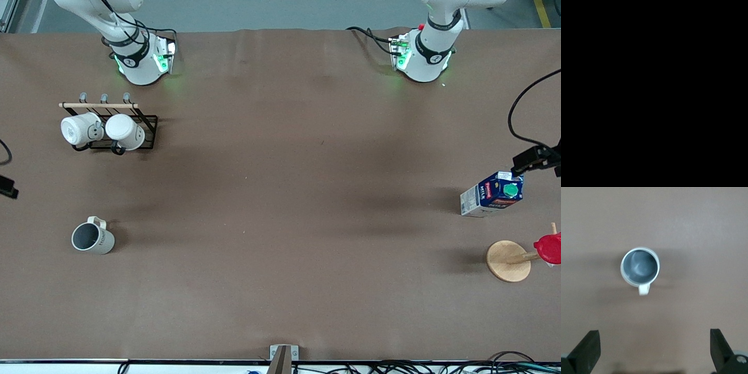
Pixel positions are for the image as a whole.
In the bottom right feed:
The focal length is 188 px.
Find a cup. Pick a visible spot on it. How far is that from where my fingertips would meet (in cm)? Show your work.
Where the fingertips would meet: pixel (655, 332), depth ≈ 16.4 cm
Cup: pixel (640, 265), depth ≈ 48.9 cm
Ahead = object depth - fingertip depth = 48.9 - 16.4 = 32.5 cm
Right of the fingertips ≈ -6.0 cm
Down from the fingertips ≈ -5.7 cm
Total distance = √(ahead² + right² + down²) = √(32.5² + (-6.0)² + (-5.7)²) = 33.5 cm
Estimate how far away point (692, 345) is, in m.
0.531
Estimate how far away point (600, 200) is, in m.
0.485
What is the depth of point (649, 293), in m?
0.514
